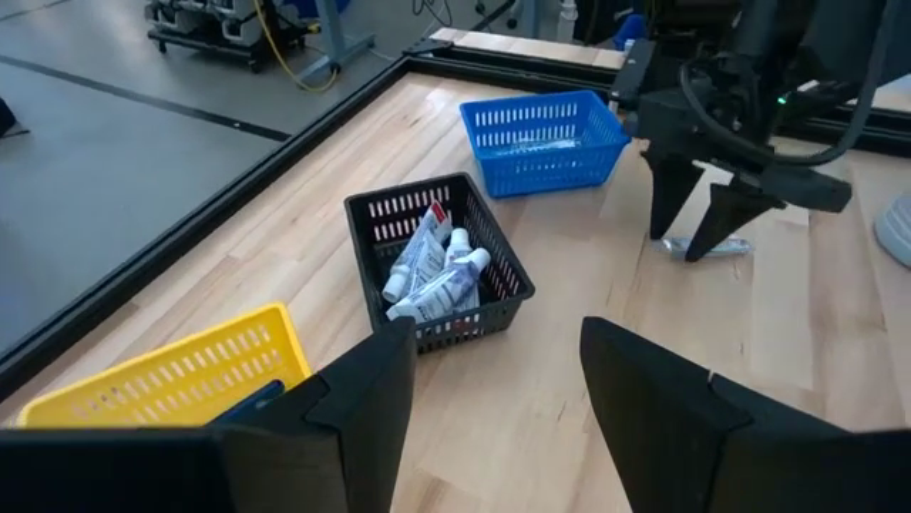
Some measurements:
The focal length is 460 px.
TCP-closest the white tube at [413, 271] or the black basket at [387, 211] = The white tube.
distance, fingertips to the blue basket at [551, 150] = 35cm.
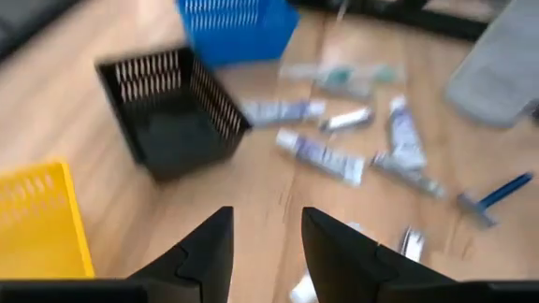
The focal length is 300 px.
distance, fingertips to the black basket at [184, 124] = 26cm.
